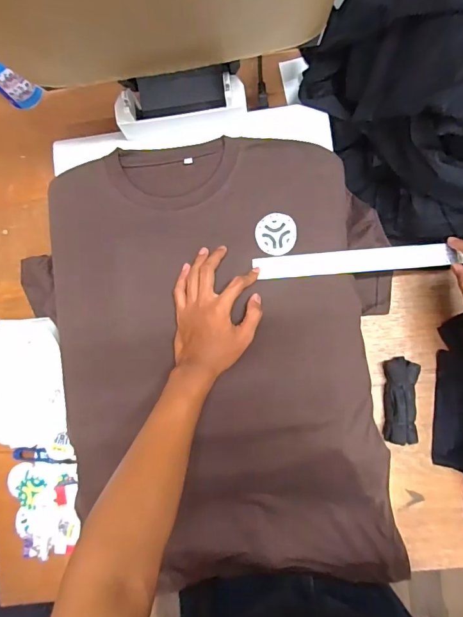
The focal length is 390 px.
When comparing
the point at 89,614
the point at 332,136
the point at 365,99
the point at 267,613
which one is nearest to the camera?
the point at 89,614

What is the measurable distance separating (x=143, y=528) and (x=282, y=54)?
729 mm

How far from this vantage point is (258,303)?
1.743 feet

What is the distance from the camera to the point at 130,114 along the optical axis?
553 mm

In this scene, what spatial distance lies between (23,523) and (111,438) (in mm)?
256

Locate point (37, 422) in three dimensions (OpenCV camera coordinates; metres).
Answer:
(-0.319, 0.187, 0.652)

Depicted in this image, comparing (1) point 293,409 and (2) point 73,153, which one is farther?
(2) point 73,153

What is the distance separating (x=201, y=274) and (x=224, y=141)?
0.204m

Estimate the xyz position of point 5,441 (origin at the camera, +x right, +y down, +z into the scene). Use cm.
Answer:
(-36.7, 21.6, 64.4)

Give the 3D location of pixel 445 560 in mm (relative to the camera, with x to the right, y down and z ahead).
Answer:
(329, 388, 600)

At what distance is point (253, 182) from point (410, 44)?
23.5 cm

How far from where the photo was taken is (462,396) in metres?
0.575

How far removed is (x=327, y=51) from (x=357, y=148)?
0.484 ft

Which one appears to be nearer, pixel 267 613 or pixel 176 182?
pixel 267 613

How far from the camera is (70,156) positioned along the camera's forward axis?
0.601m

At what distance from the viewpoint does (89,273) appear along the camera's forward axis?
565 mm

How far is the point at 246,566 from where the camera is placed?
0.608 m

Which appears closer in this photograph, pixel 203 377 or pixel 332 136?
pixel 203 377

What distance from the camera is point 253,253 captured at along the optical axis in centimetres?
55.1

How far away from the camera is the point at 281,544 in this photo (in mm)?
596

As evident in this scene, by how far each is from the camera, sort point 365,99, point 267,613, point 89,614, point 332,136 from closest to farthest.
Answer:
1. point 89,614
2. point 267,613
3. point 365,99
4. point 332,136

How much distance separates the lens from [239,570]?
0.609 m

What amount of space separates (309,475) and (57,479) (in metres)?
0.411
